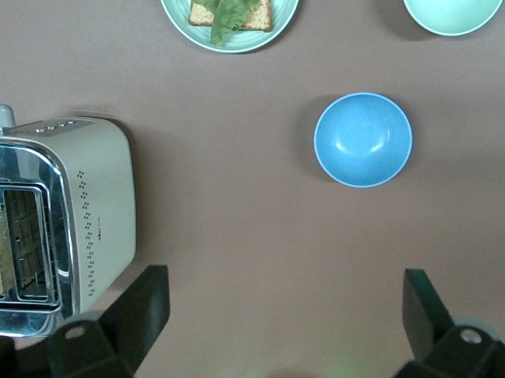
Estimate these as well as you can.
(1) I need to know whether the blue bowl located at (362, 138) is narrow enough for fingers that open to 200mm. Is it?
[A] Yes
[B] No
Solution: A
(2) Which direction must the blue bowl located at (362, 138) be moved, horizontally, to be centred in the photograph?
[A] right
[B] left
Solution: B
